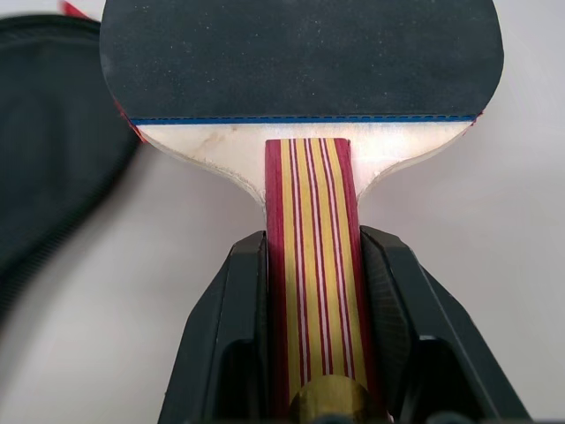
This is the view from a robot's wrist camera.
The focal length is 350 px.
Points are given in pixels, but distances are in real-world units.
Prompt: How far are the spot at [181, 93] and the spot at [402, 314] from each other? A rough figure will do.
Response: 9 cm.

Prompt: Is the spot at [325, 171] nearer the camera than the spot at [21, 304], or is it the reverse?
Response: The spot at [325, 171].

Prompt: The spot at [264, 357] is how far from the camera? A rough figure will do.
Response: 6 cm.

Prompt: What is the direct line distance between the spot at [21, 304] and the spot at [290, 185]? A rough figure will do.
Response: 14 cm.

Prompt: Is the spot at [181, 93] more than 5 cm from where the picture was taken?
Response: Yes.

Prompt: Please report the distance between the lens and the spot at [402, 314]. A rough figure will do.
Response: 6 cm.

Prompt: Guess how far the spot at [290, 185] is from the lens. A rough figure will do.
Response: 10 cm.

Prompt: What's the camera depth reading for the spot at [327, 353]? A rough figure will do.
Response: 7 cm.

